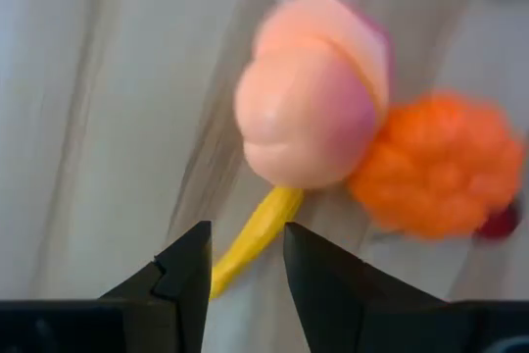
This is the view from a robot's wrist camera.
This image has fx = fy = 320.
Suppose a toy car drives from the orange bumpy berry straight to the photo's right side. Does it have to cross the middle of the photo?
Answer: No
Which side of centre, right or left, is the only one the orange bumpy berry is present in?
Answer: Right
